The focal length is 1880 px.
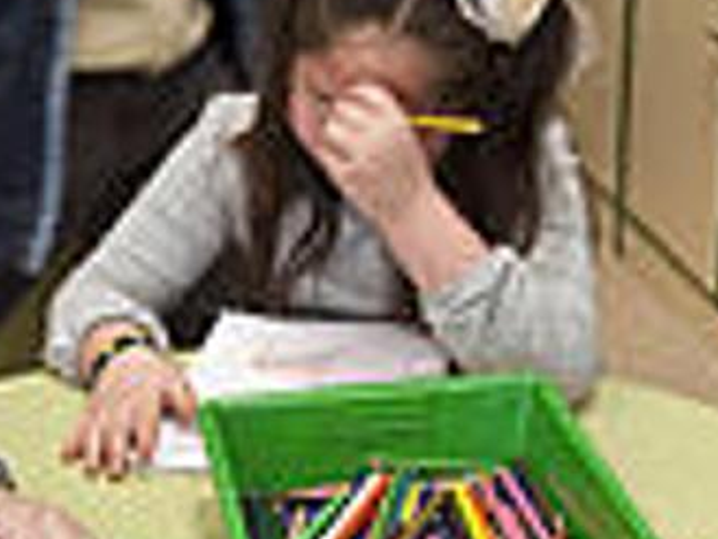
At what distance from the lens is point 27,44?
2.04m

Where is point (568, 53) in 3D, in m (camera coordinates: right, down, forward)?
(0.19, -0.19, 1.71)

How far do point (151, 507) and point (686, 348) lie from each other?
2.24 metres

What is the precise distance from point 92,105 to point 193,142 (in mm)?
397

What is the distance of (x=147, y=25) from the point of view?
213 centimetres

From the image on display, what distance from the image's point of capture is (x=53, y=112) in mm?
2060

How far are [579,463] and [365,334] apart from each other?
401 millimetres

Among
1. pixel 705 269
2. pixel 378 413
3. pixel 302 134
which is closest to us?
pixel 378 413

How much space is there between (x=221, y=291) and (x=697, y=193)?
75.2 inches

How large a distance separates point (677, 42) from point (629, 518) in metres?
2.46

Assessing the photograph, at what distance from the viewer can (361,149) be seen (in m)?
1.57

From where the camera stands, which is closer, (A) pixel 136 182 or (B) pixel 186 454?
(B) pixel 186 454

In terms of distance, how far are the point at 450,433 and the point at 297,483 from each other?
12 cm

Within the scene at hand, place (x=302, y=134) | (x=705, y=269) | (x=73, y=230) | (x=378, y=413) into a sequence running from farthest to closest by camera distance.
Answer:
(x=705, y=269), (x=73, y=230), (x=302, y=134), (x=378, y=413)

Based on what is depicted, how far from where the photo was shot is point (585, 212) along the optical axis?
1728 millimetres

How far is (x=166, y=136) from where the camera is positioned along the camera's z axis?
222 cm

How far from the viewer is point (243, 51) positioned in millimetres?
2268

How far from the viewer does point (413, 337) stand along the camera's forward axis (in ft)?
5.44

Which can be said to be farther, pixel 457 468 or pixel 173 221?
pixel 173 221

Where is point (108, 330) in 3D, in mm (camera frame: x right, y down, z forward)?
(-217, 53, 1609)

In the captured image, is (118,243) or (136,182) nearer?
(118,243)

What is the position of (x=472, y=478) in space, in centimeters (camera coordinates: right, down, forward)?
(8, 15, 135)

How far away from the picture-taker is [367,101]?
5.19 feet
